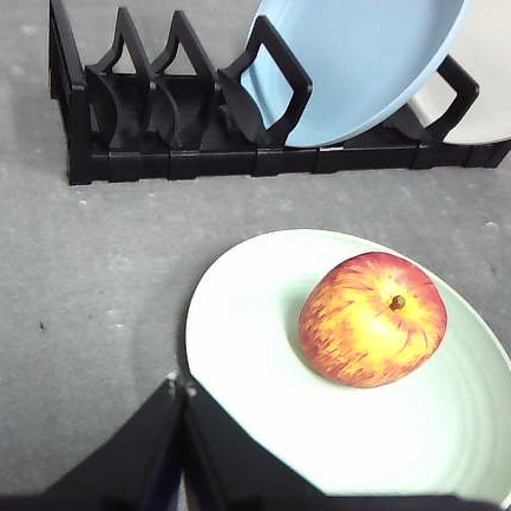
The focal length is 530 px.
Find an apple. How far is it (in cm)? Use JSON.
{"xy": [373, 319], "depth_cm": 28.2}
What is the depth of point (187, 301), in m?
0.343
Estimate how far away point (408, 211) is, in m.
0.446
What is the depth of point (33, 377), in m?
0.290
